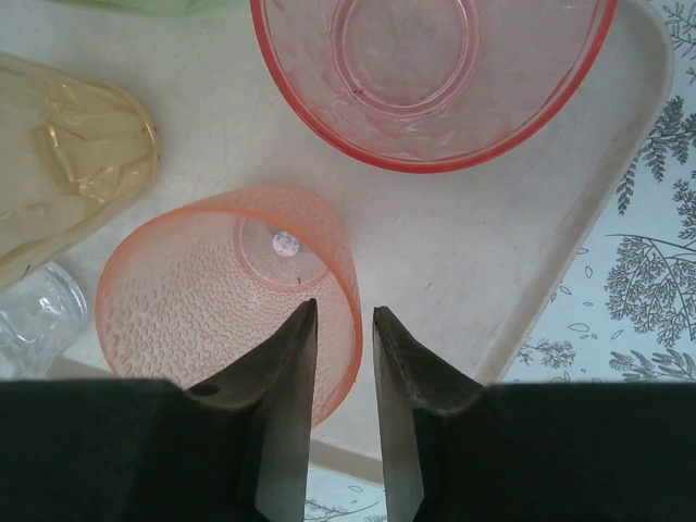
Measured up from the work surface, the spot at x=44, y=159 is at 83mm.
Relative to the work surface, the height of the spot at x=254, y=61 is 0mm.
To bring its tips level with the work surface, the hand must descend 70mm.
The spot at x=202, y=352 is 70mm above the work surface.
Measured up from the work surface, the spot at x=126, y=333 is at 88mm.
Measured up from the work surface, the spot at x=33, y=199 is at 92mm.
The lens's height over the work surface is 204mm.
